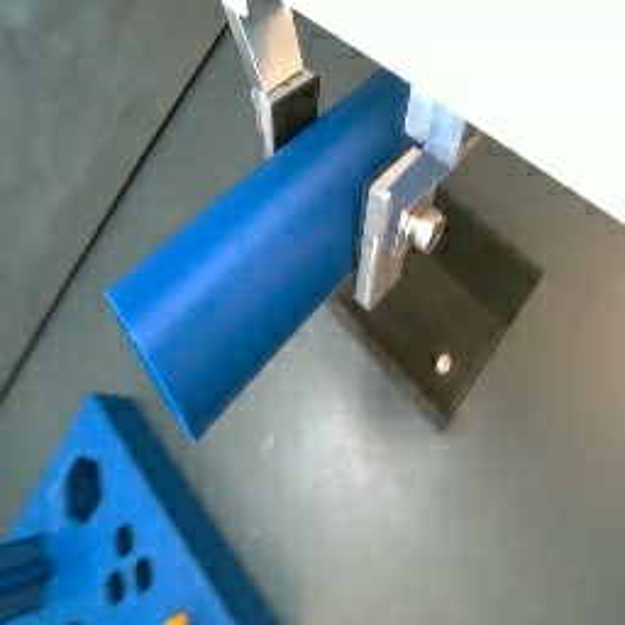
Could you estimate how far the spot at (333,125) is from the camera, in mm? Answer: The depth is 134 millimeters.
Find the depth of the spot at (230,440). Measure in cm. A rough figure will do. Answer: Roughly 34 centimeters.
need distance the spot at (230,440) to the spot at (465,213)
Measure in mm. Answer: Estimated: 238 millimeters.
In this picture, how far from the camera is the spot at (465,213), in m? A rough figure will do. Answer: Its depth is about 0.27 meters.
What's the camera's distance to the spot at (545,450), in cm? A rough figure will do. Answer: Its depth is about 27 centimeters.
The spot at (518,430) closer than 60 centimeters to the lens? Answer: Yes
